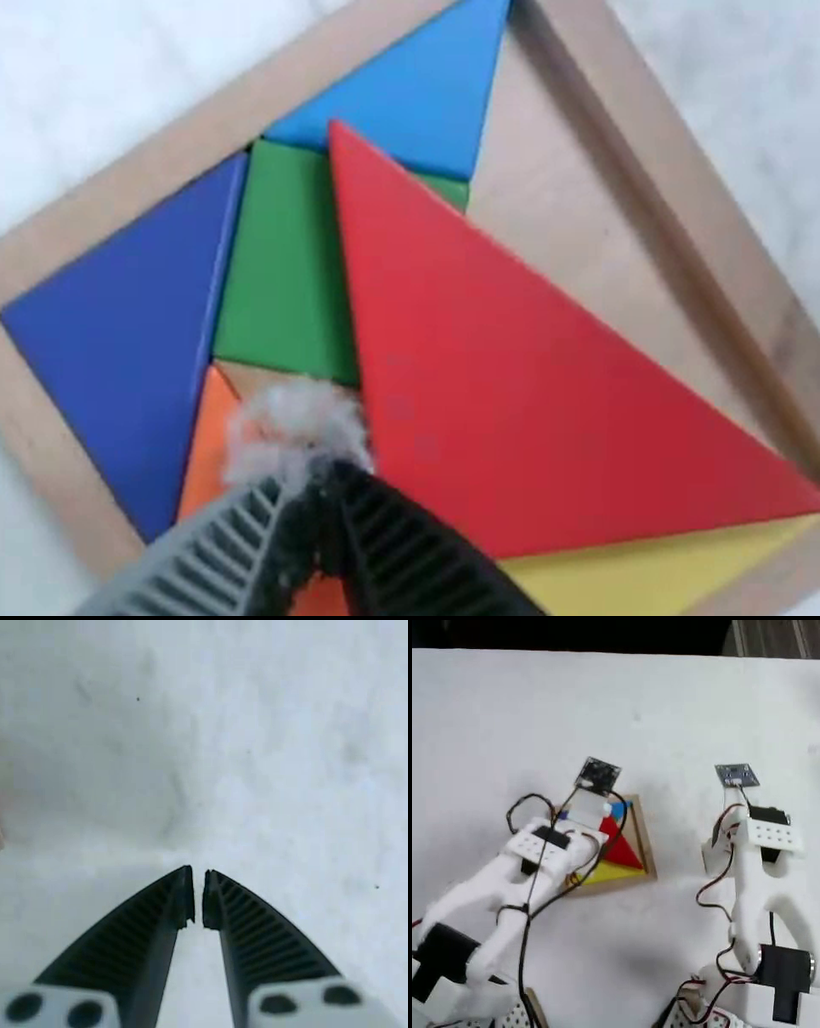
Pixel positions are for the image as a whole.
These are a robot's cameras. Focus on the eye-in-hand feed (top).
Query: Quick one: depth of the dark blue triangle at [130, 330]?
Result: Around 12 cm
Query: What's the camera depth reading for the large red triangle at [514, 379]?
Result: Around 12 cm
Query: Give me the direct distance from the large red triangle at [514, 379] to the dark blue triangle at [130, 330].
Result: Around 6 cm
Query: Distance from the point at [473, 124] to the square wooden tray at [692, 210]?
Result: Around 4 cm
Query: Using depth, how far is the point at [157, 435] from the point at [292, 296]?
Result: Around 3 cm
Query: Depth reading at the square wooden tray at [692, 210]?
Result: Around 13 cm
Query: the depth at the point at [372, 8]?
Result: Around 12 cm
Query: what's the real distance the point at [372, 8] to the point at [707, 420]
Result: Around 8 cm
